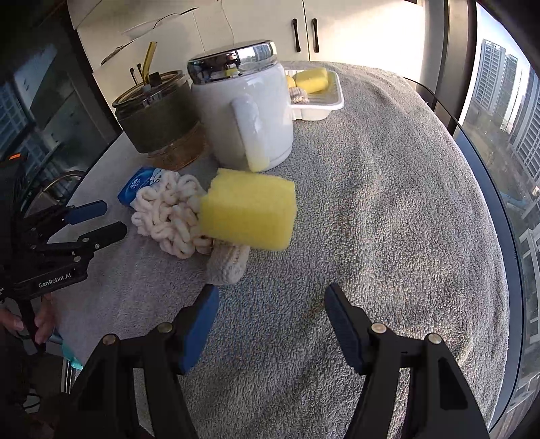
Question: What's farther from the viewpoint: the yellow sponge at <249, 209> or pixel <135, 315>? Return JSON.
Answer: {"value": "pixel <135, 315>"}

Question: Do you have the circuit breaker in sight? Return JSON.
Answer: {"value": false}

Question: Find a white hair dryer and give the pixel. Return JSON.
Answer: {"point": null}

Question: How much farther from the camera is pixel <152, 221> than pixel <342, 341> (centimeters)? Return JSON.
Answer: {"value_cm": 5.9}

